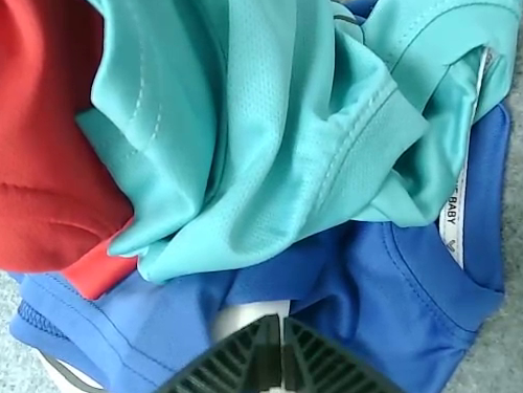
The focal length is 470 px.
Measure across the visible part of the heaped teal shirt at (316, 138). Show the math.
Actual size ≈ 14.1 cm
Endpoints: (88, 138), (468, 138)
Size in the image = 468 − 88 = 380 px
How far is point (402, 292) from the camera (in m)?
0.217
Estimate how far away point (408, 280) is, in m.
0.216
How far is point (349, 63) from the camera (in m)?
0.168
